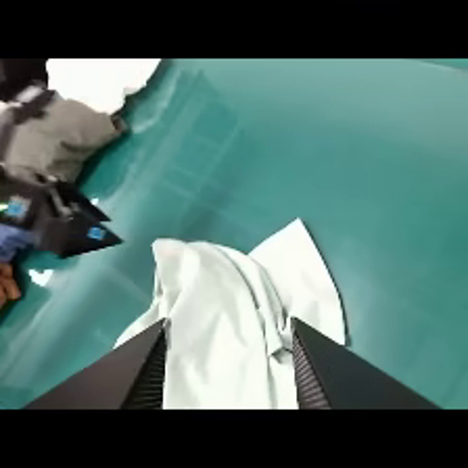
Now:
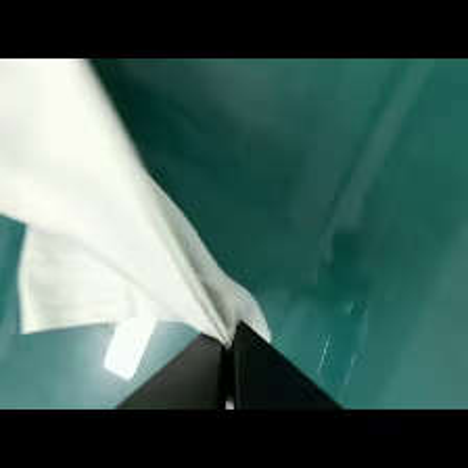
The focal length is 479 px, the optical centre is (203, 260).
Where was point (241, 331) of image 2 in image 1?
on the gripper
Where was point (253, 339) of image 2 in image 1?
on the gripper
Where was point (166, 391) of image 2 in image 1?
on the gripper
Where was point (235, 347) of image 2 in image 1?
on the gripper
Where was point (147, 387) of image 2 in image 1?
on the gripper
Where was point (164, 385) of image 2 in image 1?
on the gripper
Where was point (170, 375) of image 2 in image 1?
on the gripper
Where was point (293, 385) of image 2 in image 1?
on the gripper
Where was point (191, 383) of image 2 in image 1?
on the gripper
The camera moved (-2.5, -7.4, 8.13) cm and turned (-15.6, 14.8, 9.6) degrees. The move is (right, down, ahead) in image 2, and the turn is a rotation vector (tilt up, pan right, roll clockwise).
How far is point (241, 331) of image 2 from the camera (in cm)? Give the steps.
Same point in image 1: it moves with the camera, so can't triangulate
Depth by eye: about 15.6 cm
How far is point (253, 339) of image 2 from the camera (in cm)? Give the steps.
Same point in image 1: it moves with the camera, so can't triangulate
Depth by eye: about 14.8 cm
